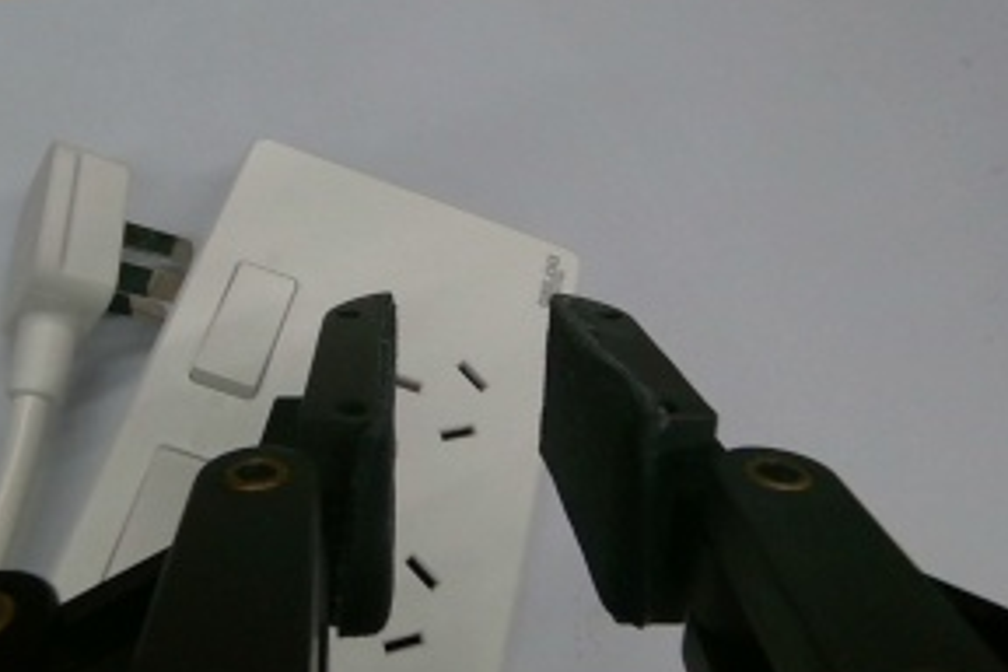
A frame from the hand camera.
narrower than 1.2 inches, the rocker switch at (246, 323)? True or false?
true

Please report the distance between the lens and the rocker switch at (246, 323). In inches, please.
about 6.4 inches

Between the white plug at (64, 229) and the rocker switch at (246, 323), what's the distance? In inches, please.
about 1.6 inches

